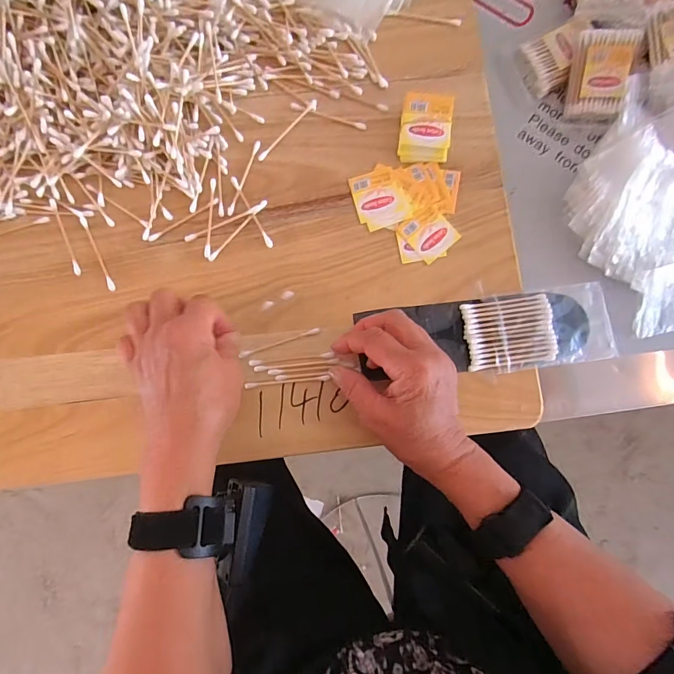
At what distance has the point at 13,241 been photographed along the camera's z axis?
1.146ft

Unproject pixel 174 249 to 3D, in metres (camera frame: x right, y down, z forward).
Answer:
(-0.145, -0.076, 0.357)

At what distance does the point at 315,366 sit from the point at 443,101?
249mm

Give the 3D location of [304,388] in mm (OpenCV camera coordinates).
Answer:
(-29, 45, 341)

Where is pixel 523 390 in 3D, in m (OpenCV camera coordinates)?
(0.153, 0.046, 0.348)

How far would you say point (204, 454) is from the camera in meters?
0.252

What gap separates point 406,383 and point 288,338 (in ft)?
0.372

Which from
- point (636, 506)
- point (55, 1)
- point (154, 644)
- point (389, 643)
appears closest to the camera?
point (154, 644)

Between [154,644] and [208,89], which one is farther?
[208,89]

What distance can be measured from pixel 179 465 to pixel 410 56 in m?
0.408

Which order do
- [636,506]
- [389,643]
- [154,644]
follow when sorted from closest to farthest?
[154,644] → [389,643] → [636,506]

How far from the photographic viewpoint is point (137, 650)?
20.8 cm

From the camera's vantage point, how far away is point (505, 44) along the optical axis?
44.9 centimetres

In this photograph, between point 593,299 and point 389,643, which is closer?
point 389,643

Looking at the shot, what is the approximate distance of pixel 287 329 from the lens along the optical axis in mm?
347

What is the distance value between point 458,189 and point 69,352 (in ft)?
1.208

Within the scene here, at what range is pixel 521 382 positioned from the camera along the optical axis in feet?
1.147

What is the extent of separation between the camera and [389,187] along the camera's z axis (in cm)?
37.3

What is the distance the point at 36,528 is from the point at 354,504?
66.4cm

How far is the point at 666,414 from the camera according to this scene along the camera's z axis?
88.0 cm

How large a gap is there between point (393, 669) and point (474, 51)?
51.8 cm

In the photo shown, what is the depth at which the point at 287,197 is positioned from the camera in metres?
0.369

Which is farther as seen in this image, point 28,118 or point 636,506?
point 636,506
